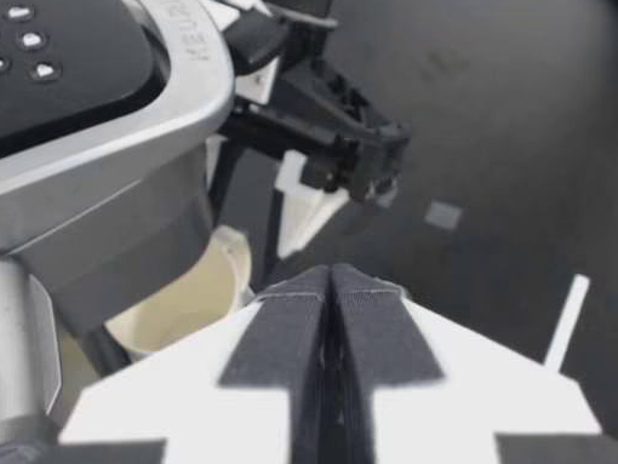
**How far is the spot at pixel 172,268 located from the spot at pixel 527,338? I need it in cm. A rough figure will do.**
Best guess: 28 cm.

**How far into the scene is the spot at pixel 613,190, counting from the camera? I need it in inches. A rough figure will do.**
22 in, roughly.

